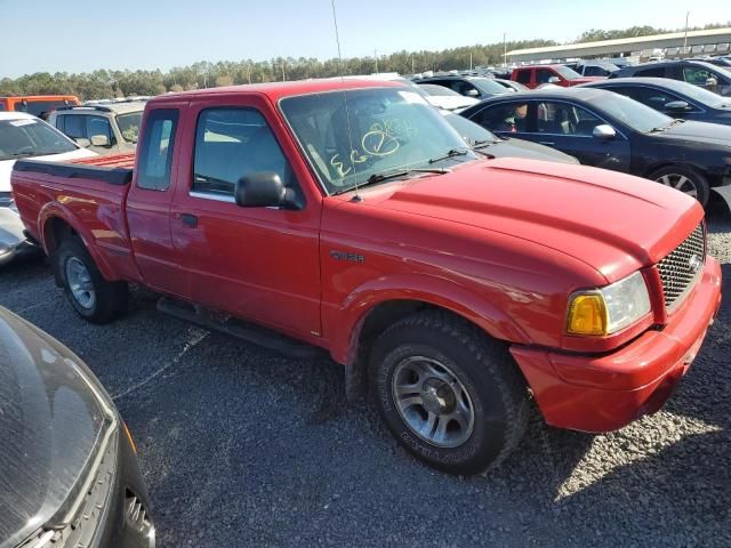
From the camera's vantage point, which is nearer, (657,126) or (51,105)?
(657,126)

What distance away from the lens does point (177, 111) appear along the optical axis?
12.0 feet

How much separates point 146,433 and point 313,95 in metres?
2.28

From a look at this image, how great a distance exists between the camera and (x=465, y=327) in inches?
99.3

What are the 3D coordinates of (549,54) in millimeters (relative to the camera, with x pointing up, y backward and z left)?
(21566, -54188, -18093)

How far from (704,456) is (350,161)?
2.37 m

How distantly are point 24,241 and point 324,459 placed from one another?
505 cm

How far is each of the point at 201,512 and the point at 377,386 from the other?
41.7 inches

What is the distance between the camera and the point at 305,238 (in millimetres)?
2914

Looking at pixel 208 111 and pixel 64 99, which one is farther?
pixel 64 99

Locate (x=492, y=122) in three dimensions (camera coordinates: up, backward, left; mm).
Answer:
(2172, -7930, -1828)

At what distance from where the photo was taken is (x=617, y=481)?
104 inches

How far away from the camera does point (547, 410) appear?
7.68 feet

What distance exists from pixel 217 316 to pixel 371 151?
161 cm

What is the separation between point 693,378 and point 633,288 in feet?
5.04

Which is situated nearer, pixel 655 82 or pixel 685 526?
pixel 685 526

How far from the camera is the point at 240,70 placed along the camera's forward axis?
31.7m

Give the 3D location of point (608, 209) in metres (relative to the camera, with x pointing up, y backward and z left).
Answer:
(0.31, -2.65, -1.16)

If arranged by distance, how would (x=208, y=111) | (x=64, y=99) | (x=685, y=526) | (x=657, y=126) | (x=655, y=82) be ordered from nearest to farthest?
(x=685, y=526), (x=208, y=111), (x=657, y=126), (x=655, y=82), (x=64, y=99)

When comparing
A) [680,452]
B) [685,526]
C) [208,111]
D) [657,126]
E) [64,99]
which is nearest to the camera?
[685,526]

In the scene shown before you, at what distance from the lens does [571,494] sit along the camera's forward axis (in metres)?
2.60

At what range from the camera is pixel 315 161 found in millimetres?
3002

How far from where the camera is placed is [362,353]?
3018 millimetres
